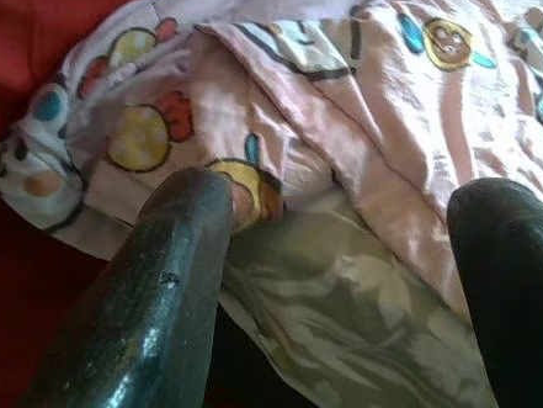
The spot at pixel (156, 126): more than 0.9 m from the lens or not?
no

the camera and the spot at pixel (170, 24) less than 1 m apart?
yes

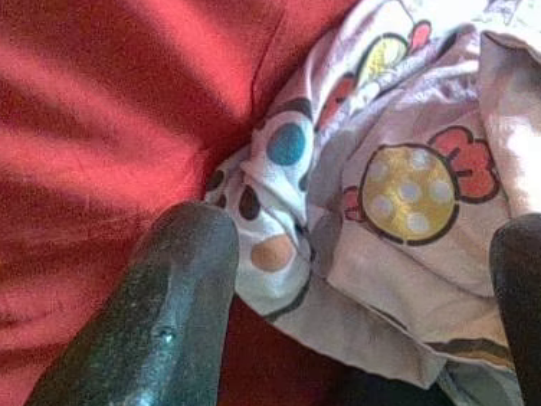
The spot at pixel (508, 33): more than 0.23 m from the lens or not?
yes

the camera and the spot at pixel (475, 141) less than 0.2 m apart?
no

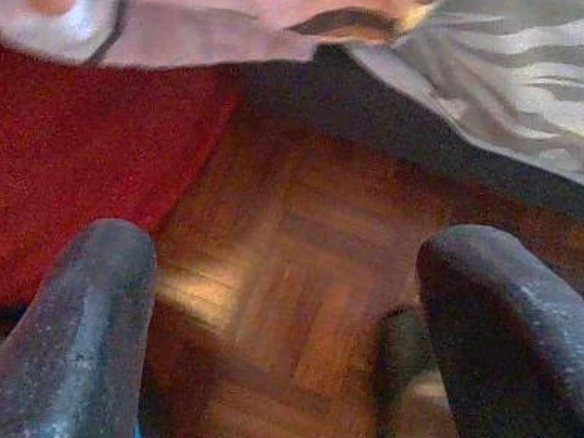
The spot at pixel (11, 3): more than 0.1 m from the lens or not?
yes

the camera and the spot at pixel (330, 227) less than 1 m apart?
yes

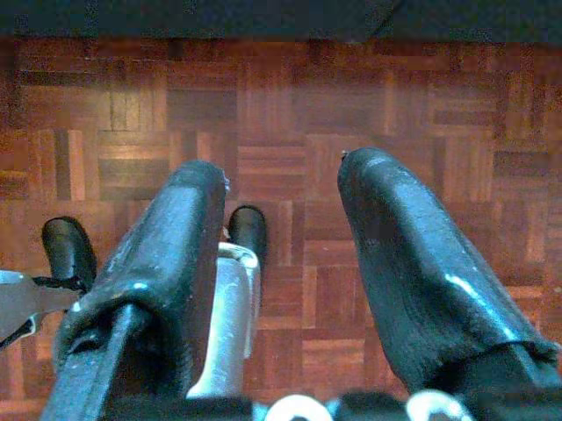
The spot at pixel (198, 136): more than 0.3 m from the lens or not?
yes

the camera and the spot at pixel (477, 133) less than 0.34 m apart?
no

